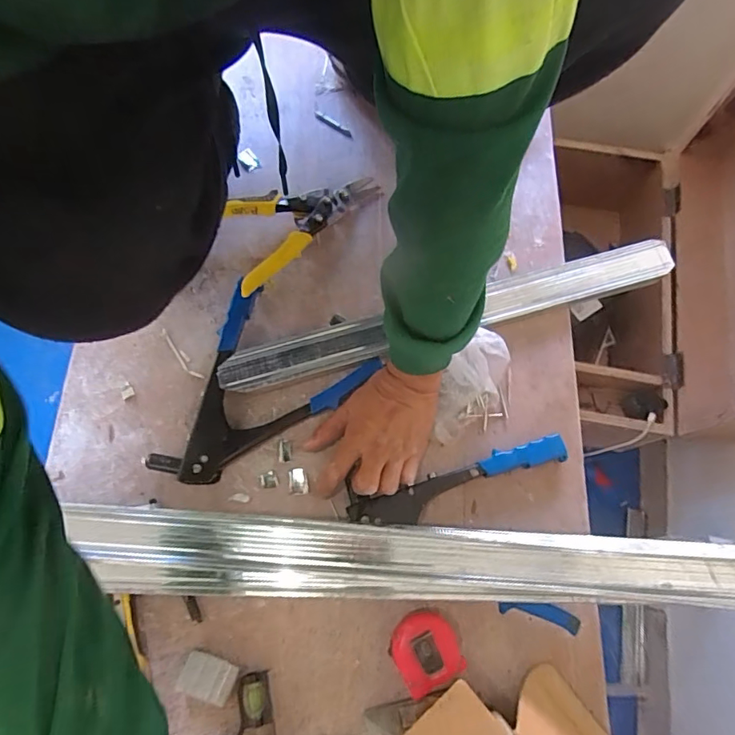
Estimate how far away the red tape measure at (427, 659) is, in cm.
48.3
